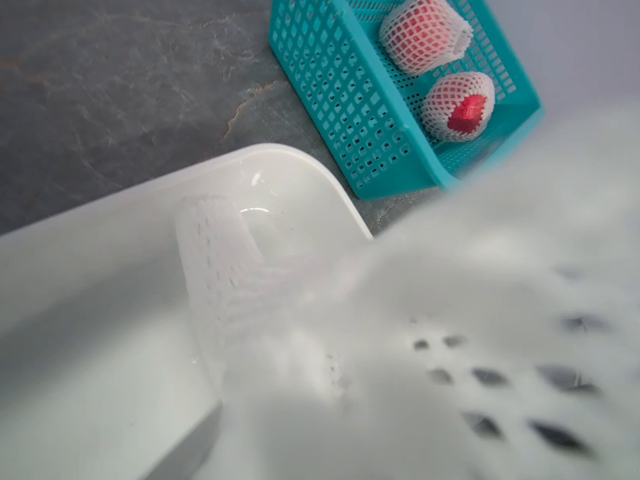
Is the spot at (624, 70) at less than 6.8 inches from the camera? No.
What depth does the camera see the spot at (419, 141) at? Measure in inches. 7.2 inches from the camera.
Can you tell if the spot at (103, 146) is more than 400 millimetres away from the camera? No.
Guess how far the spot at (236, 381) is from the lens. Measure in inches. Approximately 3.7 inches.
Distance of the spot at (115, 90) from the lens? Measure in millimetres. Somewhere near 185 millimetres.
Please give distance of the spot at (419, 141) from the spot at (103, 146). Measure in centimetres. Best guess: 21.1 centimetres.
